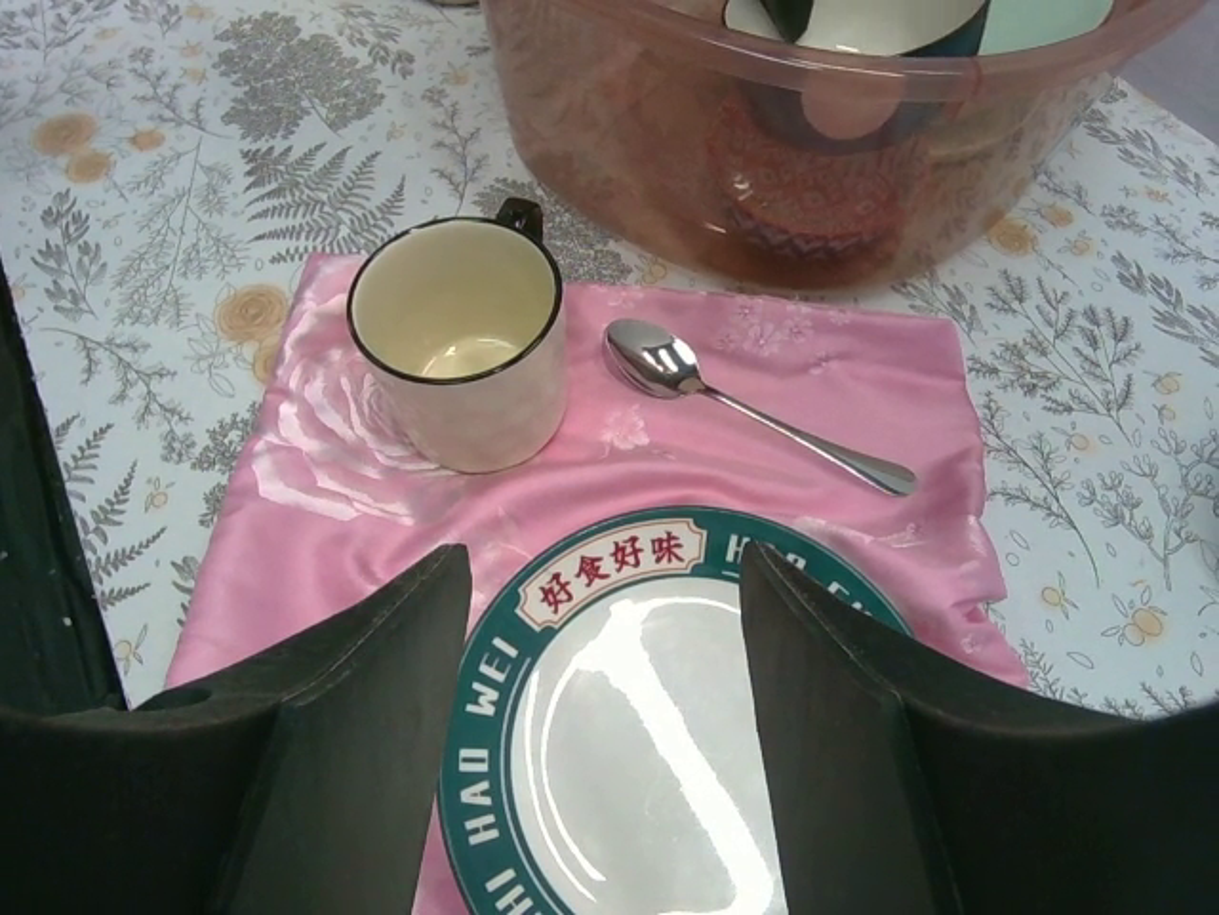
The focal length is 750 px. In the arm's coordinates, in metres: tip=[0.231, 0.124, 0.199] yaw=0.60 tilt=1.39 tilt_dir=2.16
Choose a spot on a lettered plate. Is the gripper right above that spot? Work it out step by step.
Lettered plate: pixel (602, 782)
Going straight down, the gripper lands at: (598, 731)
Offset right in the image ≈ 0.001 m
Offset up in the image ≈ -0.019 m
Image right, in the arm's axes = (cos(yaw), sin(yaw)) = (cos(0.60), sin(0.60)) = (0.825, 0.565)
Image up, in the arm's axes = (-sin(yaw), cos(yaw)) = (-0.565, 0.825)
Move = offset right * image right + offset up * image up = 0.001 * (0.825, 0.565) + (-0.019) * (-0.565, 0.825) = (0.012, -0.015) m
New position = tip + move = (0.231, 0.124) + (0.012, -0.015) = (0.243, 0.109) m
Distance to move = sqrt(0.012^2 + (-0.015)^2) = 0.019 m
Lined up (within 0.02 m)? 0.019 < 0.02, so yes
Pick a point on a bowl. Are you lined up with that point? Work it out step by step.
Bowl: pixel (619, 86)
Going straight down, the gripper lands at: (598, 731)
Offset right in the image ≈ 0.007 m
Offset up in the image ≈ 0.256 m
Image right, in the arm's axes = (cos(yaw), sin(yaw)) = (cos(0.60), sin(0.60)) = (0.825, 0.565)
Image up, in the arm's axes = (-sin(yaw), cos(yaw)) = (-0.565, 0.825)
Move = offset right * image right + offset up * image up = 0.007 * (0.825, 0.565) + 0.256 * (-0.565, 0.825) = (-0.139, 0.215) m
New position = tip + move = (0.231, 0.124) + (-0.139, 0.215) = (0.092, 0.339) m
Distance to move = sqrt((-0.139)^2 + 0.215^2) = 0.256 m
Lined up (within 0.02 m)? 0.256 >= 0.02, so no
